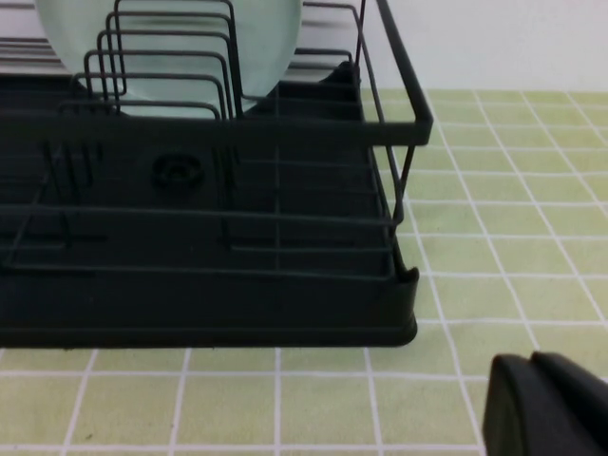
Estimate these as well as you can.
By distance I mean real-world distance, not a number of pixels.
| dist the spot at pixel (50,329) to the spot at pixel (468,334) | 23.1 cm |
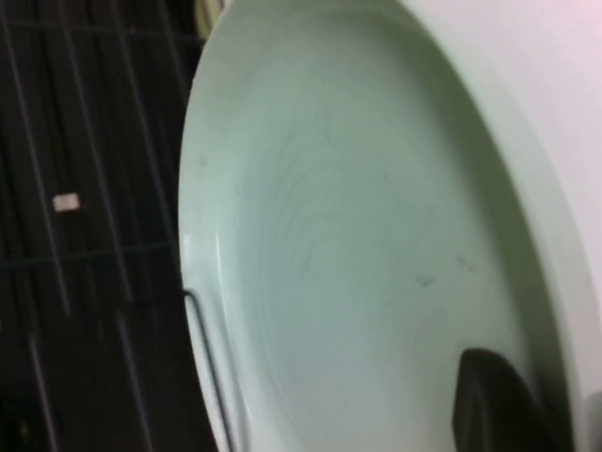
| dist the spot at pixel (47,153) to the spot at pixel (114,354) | 11.0 cm |
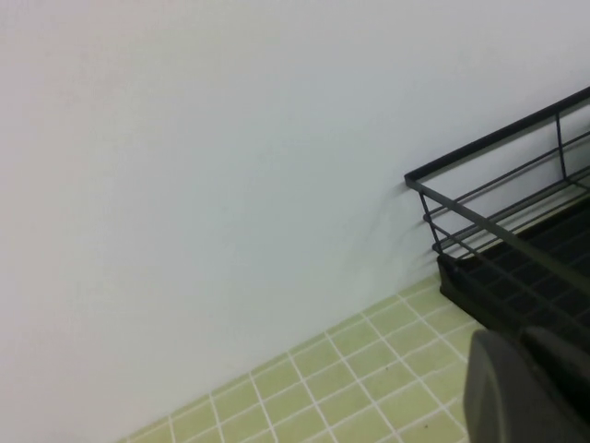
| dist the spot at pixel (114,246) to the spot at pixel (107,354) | 11.9 cm |
